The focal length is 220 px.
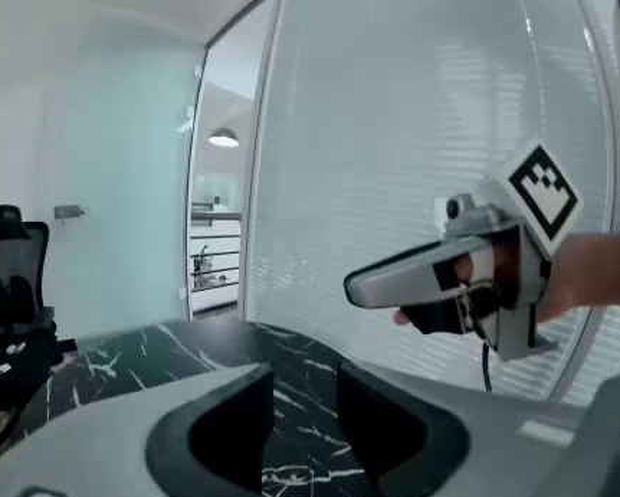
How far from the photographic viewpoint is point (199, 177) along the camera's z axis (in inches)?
74.18

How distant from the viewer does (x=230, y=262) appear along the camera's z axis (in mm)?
2255

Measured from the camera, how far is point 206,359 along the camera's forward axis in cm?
49.3

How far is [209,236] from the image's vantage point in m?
1.942

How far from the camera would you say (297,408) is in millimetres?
390

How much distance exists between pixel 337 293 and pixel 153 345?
0.567 meters

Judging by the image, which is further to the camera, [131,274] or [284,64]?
[131,274]

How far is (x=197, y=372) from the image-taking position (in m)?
0.442

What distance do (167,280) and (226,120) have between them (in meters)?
1.606

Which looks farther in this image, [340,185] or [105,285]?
[105,285]

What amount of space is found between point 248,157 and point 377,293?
935 millimetres

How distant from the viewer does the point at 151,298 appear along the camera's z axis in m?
1.463

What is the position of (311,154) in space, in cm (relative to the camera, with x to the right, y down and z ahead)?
(0.6, -31.3, 69.8)

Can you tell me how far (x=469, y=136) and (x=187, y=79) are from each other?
1923mm

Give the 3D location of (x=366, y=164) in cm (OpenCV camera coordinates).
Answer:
(15.6, -23.3, 57.9)

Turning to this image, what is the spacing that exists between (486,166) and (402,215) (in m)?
0.229

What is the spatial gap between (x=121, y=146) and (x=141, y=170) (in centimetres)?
22.3

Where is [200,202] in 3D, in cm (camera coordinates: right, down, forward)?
(-104.4, -44.9, 193.2)

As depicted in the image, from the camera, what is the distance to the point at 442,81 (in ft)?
1.381

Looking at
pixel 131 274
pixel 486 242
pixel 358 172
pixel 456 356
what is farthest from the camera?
pixel 131 274

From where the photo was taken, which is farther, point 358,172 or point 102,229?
point 102,229

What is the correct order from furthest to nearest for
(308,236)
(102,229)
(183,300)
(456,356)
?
(183,300) > (102,229) > (308,236) > (456,356)

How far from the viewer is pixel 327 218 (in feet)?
2.210
